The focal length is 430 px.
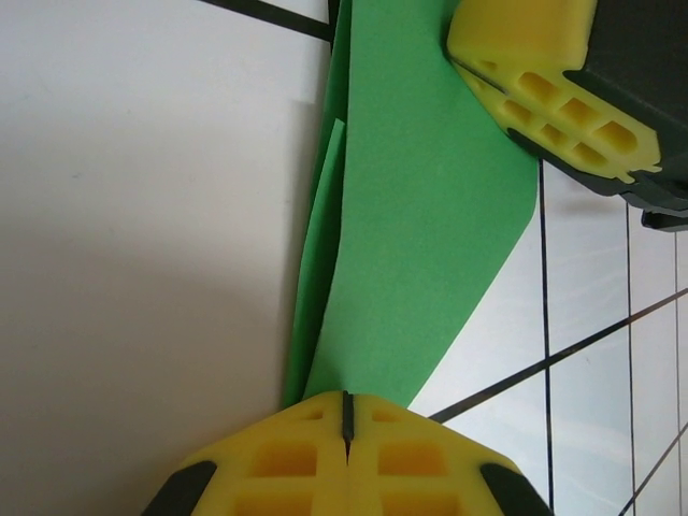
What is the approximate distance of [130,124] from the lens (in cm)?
7.0

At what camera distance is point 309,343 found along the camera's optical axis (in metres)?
0.092

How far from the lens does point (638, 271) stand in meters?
0.239

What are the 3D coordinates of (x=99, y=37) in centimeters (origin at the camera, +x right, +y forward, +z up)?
(-3.8, 6.7, 3.5)

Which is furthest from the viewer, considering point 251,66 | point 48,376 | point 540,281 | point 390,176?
point 540,281

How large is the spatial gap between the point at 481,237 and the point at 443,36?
60mm

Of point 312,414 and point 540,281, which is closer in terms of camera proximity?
point 312,414

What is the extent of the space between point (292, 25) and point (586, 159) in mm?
91

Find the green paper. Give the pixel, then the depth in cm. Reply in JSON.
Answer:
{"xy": [419, 237], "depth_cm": 11.4}

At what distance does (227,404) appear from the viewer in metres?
0.081

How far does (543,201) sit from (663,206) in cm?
4.5

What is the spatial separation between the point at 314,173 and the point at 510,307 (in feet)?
0.302

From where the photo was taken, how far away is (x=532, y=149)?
13.9 centimetres

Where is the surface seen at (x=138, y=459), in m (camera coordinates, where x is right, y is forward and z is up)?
(-0.034, 0.071, -0.033)

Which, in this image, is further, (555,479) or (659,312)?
(659,312)

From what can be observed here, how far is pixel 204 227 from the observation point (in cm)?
7.8

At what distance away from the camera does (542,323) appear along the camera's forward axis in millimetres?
164

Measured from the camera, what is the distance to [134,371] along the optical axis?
7.0cm
